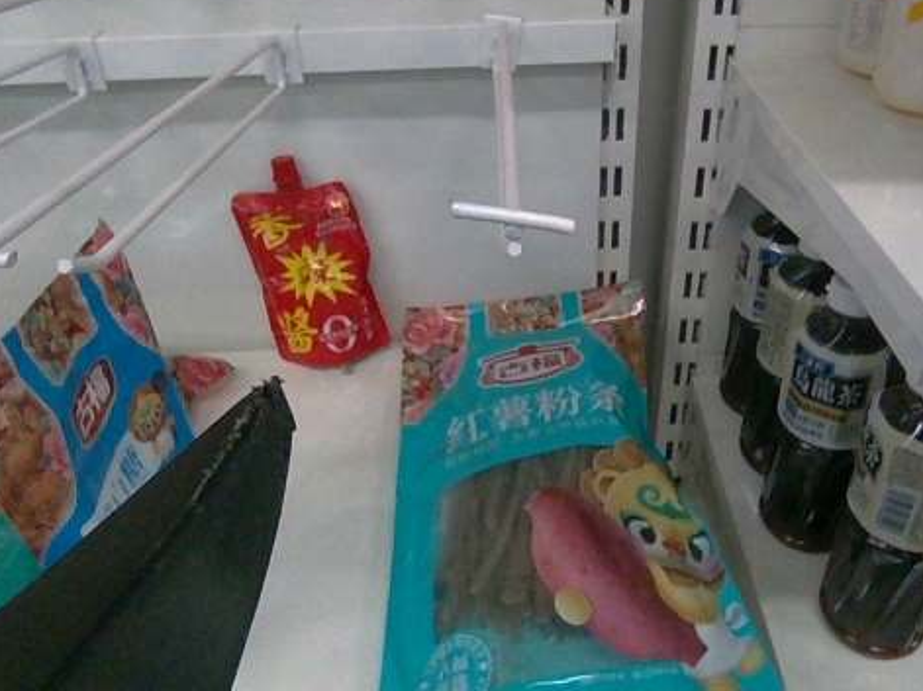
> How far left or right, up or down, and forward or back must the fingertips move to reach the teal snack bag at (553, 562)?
left: 1 mm; down: 297 mm; forward: 201 mm
